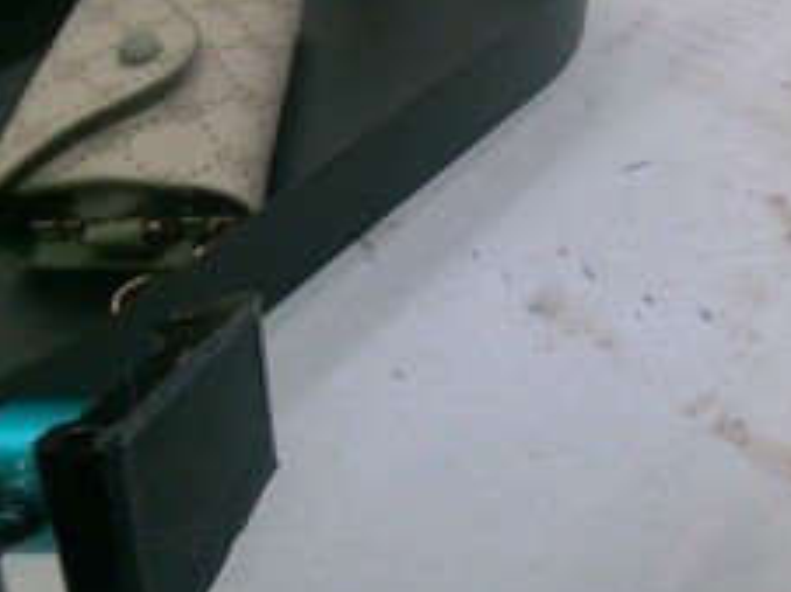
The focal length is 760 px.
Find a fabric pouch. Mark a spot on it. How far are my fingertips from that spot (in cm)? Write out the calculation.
Where the fingertips would meet: pixel (551, 380), depth ≈ 11.4 cm
Fabric pouch: pixel (127, 166), depth ≈ 16.9 cm
Ahead = object depth - fingertip depth = 16.9 - 11.4 = 5.5 cm
Right of the fingertips ≈ -9.0 cm
Down from the fingertips ≈ -4.4 cm
Total distance = sqrt(ahead^2 + right^2 + down^2) = sqrt(5.5^2 + (-9.0)^2 + (-4.4)^2) = 11.4 cm
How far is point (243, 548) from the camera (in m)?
0.147
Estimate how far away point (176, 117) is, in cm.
17.9
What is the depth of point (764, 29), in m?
0.270
